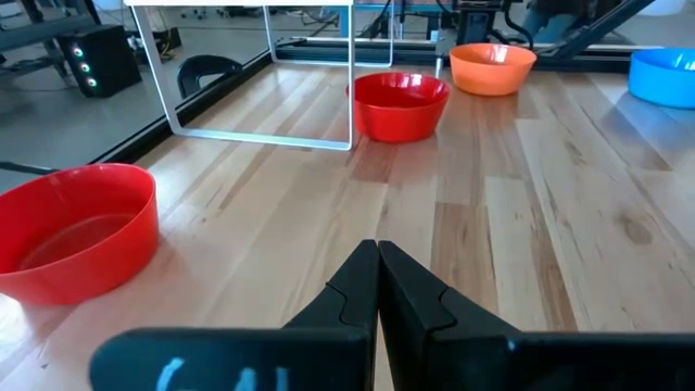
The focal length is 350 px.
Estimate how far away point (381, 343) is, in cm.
19.9
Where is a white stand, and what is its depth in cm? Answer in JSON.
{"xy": [209, 134], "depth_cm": 41.4}
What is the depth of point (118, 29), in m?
2.717
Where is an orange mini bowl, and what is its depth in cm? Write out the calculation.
Position in the image: (493, 74)
Opposite edges: (452, 69), (529, 69)
Span in the image = 529 - 452 = 77 px
Actual span ~ 10.0 cm
Depth = focal length * actual span / span in the image = 350 * 10.0 / 77 = 45.5 cm
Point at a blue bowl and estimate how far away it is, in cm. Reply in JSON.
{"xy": [665, 77], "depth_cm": 43.0}
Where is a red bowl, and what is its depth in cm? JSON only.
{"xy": [78, 224], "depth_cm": 28.3}
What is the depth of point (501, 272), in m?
0.240
